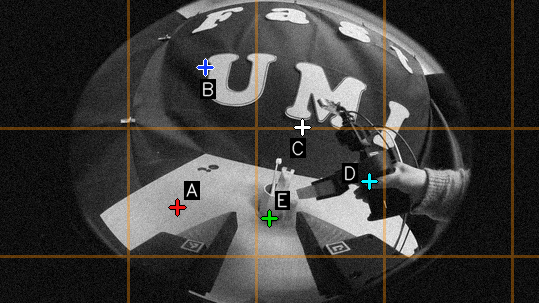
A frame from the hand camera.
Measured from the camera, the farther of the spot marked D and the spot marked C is the spot marked C.
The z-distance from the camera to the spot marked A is 12.4 in.
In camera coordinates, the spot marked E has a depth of 14.7 in.
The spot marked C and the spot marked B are 23.2 in apart.
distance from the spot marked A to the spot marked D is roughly 18.9 in
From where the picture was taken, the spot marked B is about 18.6 in away.
